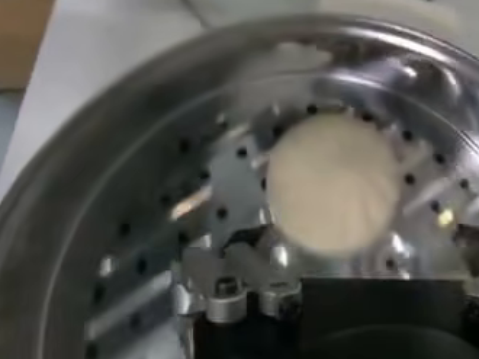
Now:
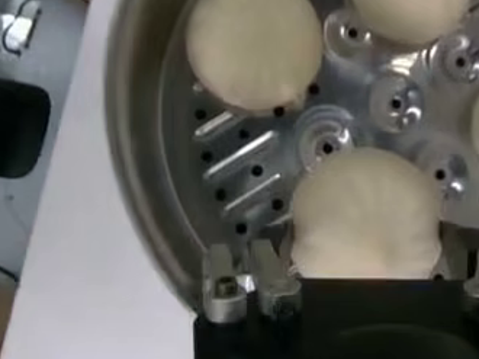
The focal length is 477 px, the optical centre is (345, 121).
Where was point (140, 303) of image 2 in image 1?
out of view
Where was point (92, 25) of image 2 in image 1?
[14, 171]
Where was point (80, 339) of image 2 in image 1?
out of view
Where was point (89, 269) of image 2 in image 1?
out of view
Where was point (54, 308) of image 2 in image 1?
out of view
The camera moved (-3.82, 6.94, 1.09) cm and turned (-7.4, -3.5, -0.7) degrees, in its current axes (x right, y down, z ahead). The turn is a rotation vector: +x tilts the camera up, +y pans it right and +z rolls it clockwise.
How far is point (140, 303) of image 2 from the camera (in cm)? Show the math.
In image 1: out of view, so can't triangulate
Depth ≈ 38.7 cm
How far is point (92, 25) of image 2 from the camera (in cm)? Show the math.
In image 1: (14, 171)
Lens distortion: small
Without the rotation = (14, 171) rotated by (7.4, 3.5, 0.7) degrees = (57, 105)
Parallax in y = 105 − 25 = 80 px
Pixels from centre = 105 − 121 = -16 px
Depth = (focal length × move down − pixels from centre × move ahead) / parallax = (477 × 6.94 − (-16) × 1.09) / 80 = (3310.38 − (-17.44)) / 80 = 3327.82 / 80 = 41.6 cm
